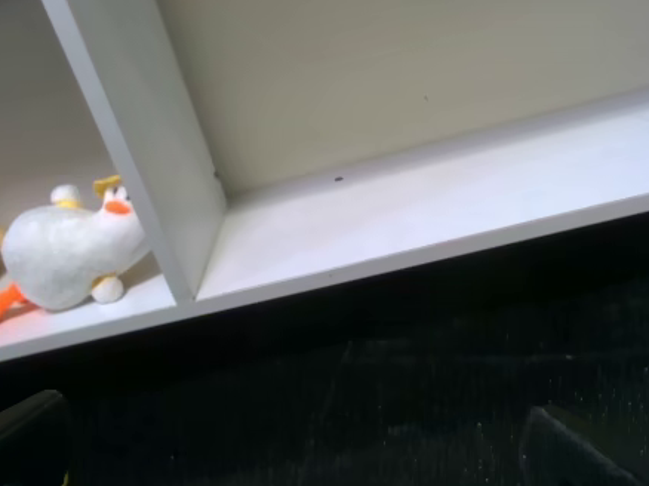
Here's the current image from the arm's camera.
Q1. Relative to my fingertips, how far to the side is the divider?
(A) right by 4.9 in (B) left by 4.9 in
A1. B

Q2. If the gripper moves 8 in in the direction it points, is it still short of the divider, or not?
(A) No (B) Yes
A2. B

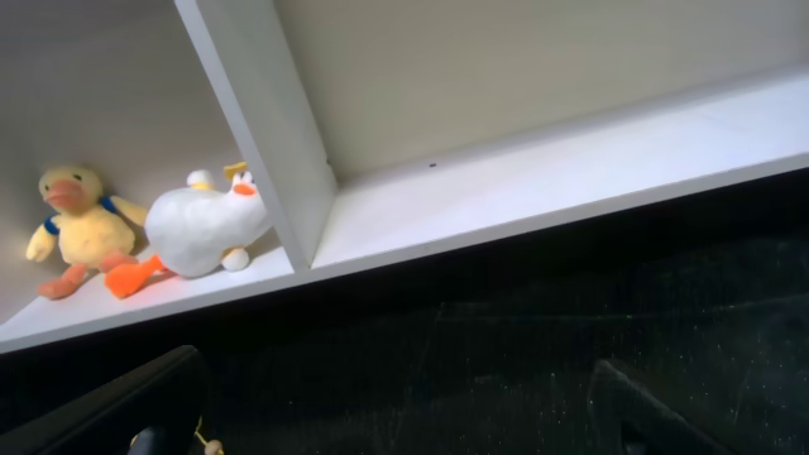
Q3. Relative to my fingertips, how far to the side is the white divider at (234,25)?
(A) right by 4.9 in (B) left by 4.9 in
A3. B

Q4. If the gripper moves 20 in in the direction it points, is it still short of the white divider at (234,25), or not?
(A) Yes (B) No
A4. B

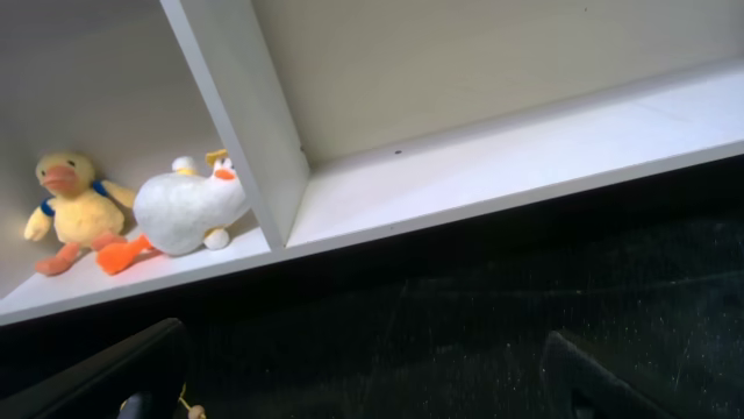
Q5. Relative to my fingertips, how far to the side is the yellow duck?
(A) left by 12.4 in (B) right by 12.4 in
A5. A

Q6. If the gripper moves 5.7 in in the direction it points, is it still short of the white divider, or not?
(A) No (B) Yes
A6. B

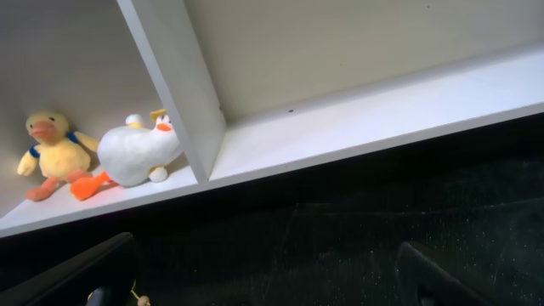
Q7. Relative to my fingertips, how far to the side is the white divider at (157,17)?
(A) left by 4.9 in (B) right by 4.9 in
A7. A

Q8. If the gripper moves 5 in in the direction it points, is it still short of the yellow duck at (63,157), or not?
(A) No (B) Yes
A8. B

